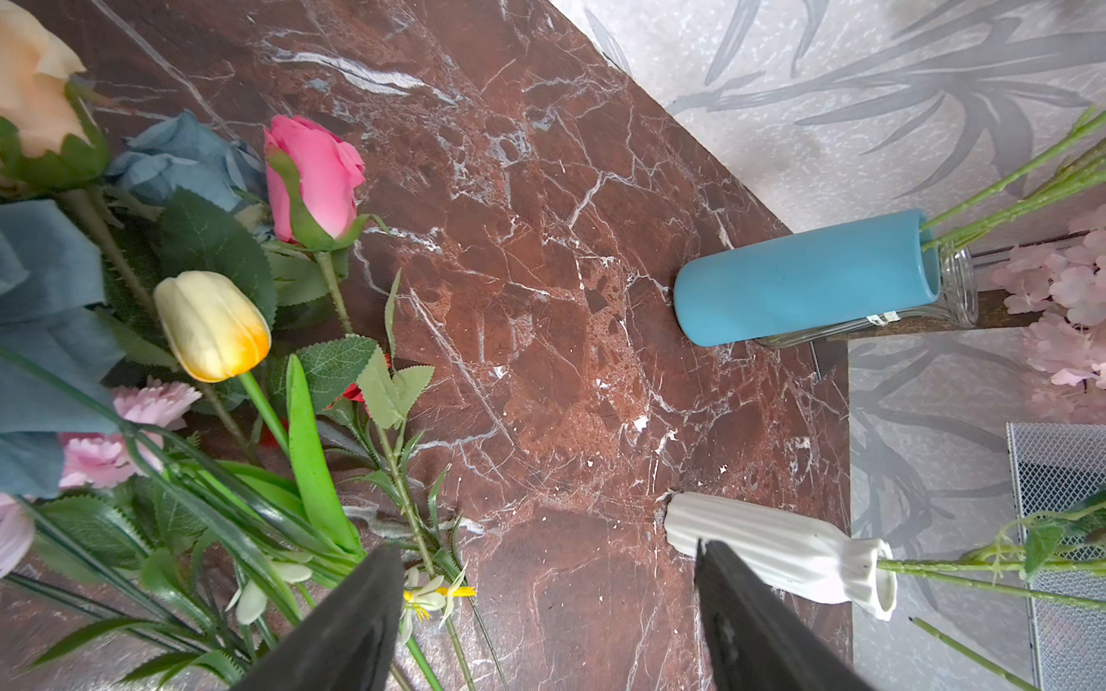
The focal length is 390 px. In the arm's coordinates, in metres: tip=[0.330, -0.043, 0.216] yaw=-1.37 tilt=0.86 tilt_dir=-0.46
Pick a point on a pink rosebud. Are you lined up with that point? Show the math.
Pink rosebud: pixel (328, 162)
Where the gripper would land if lowered straight down: (385, 477)
Gap right in the picture ≈ -0.049 m
Gap up in the picture ≈ 0.148 m
Picture right, in the arm's axes = (cos(yaw), sin(yaw)) = (cos(-1.37), sin(-1.37)) = (0.199, -0.980)
Picture up, in the arm's axes = (-sin(yaw), cos(yaw)) = (0.980, 0.199)
Move = gap right × picture right + gap up × picture up = -0.049 × (0.199, -0.980) + 0.148 × (0.980, 0.199) = (0.135, 0.077) m
New position = tip + move = (0.330, -0.043) + (0.135, 0.077) = (0.465, 0.034) m
Length of the move = √(0.135² + 0.077²) = 0.155 m
Lined up (within 0.02 m)? 0.155 ≥ 0.02, so no
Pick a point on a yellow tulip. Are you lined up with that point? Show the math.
Yellow tulip: pixel (216, 329)
Where the gripper would land if lowered straight down: (385, 477)
Gap right in the picture ≈ -0.081 m
Gap up in the picture ≈ 0.067 m
Picture right, in the arm's axes = (cos(yaw), sin(yaw)) = (cos(-1.37), sin(-1.37)) = (0.199, -0.980)
Picture up, in the arm's axes = (-sin(yaw), cos(yaw)) = (0.980, 0.199)
Move = gap right × picture right + gap up × picture up = -0.081 × (0.199, -0.980) + 0.067 × (0.980, 0.199) = (0.050, 0.093) m
New position = tip + move = (0.330, -0.043) + (0.050, 0.093) = (0.380, 0.050) m
Length of the move = √(0.050² + 0.093²) = 0.106 m
Lined up (within 0.02 m)? 0.106 ≥ 0.02, so no
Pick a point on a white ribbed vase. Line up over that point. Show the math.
White ribbed vase: pixel (800, 555)
Where the gripper would land if lowered straight down: (385, 477)
Gap right in the picture ≈ 0.291 m
Gap up in the picture ≈ -0.069 m
Picture right, in the arm's axes = (cos(yaw), sin(yaw)) = (cos(-1.37), sin(-1.37)) = (0.199, -0.980)
Picture up, in the arm's axes = (-sin(yaw), cos(yaw)) = (0.980, 0.199)
Move = gap right × picture right + gap up × picture up = 0.291 × (0.199, -0.980) + (-0.069) × (0.980, 0.199) = (-0.010, -0.299) m
New position = tip + move = (0.330, -0.043) + (-0.010, -0.299) = (0.320, -0.342) m
Length of the move = √((-0.010)² + (-0.299)²) = 0.299 m
Lined up to begin with (within 0.02 m)? 0.299 ≥ 0.02, so no
